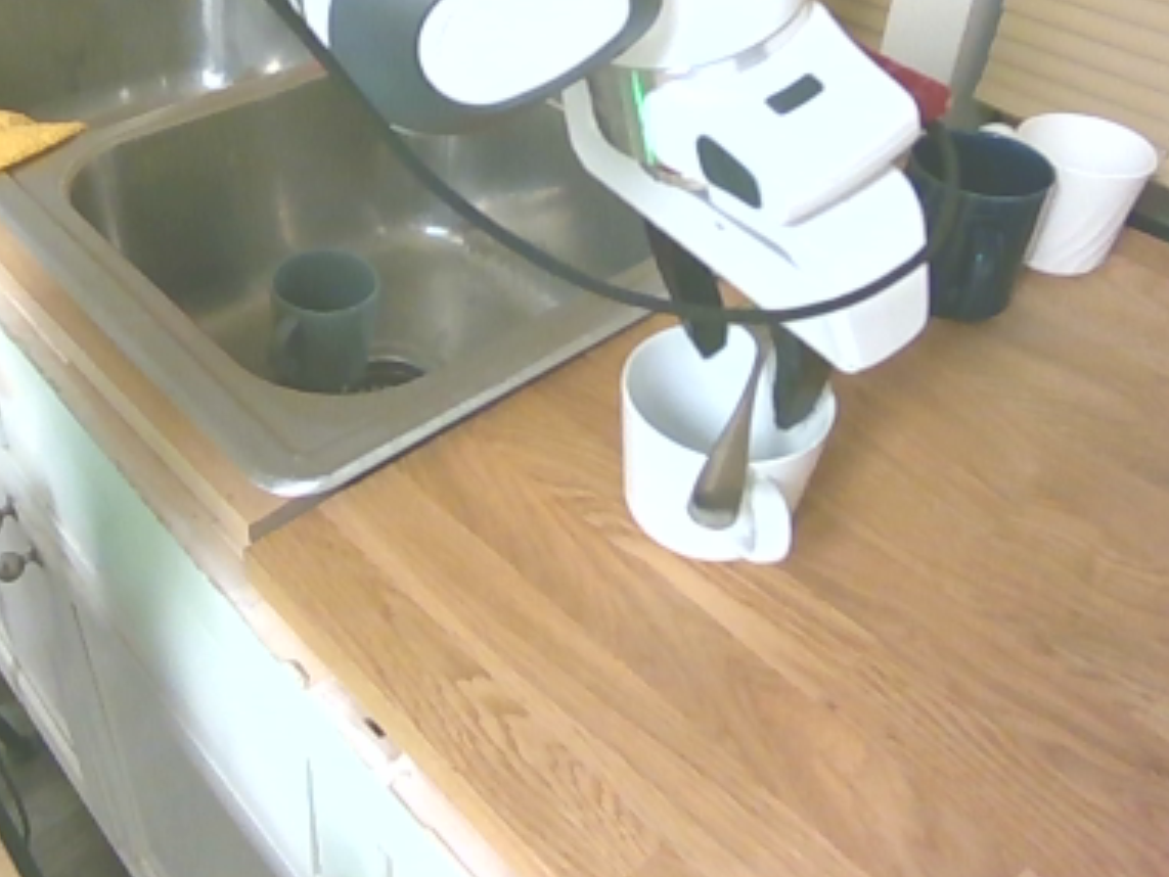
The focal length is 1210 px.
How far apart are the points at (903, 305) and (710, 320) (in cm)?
16.6
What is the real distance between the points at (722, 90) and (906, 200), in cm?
7.4
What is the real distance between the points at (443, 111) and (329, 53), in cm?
4.1
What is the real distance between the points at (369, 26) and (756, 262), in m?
0.192
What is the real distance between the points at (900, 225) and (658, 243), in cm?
16.3
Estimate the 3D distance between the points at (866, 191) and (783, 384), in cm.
13.0
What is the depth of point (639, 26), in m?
0.385
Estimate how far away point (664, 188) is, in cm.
51.4
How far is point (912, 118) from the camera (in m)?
0.409
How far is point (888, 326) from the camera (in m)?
0.437
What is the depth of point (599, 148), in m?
0.559
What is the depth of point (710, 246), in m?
0.501
